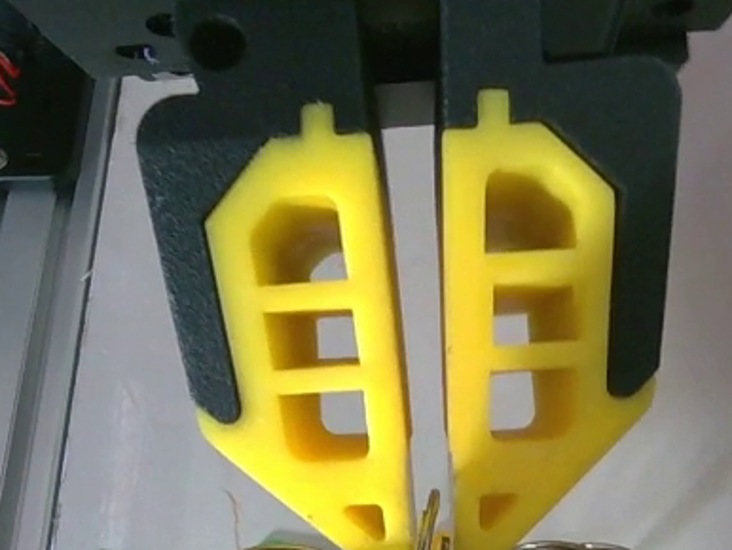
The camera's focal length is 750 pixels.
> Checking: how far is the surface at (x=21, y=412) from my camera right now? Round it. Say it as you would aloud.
twelve inches
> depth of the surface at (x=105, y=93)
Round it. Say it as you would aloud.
fifteen inches
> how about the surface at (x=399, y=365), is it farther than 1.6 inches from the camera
yes
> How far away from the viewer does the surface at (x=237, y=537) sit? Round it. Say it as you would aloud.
eleven inches
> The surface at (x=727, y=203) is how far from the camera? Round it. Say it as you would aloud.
thirteen inches
